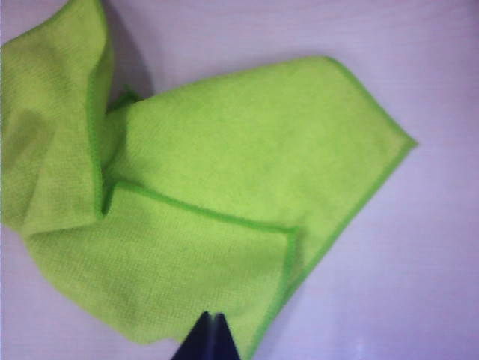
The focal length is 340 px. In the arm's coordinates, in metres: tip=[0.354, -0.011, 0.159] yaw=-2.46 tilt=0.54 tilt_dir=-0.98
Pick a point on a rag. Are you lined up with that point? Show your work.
Rag: at (201, 218)
Going straight down, the gripper lands at: (220, 249)
Gap right in the picture ≈ -0.013 m
Gap up in the picture ≈ 0.018 m
Picture right, in the arm's axes = (cos(yaw), sin(yaw)) = (cos(-2.46), sin(-2.46)) = (-0.777, -0.630)
Picture up, in the arm's axes = (-sin(yaw), cos(yaw)) = (0.630, -0.777)
Move = gap right × picture right + gap up × picture up = -0.013 × (-0.777, -0.630) + 0.018 × (0.630, -0.777) = (0.021, -0.006) m
Goal = tip + move = (0.354, -0.011) + (0.021, -0.006) = (0.375, -0.017) m
Distance to move = √(0.021² + (-0.006)²) = 0.022 m
Lined up (within 0.02 m)? 0.022 ≥ 0.02, so no
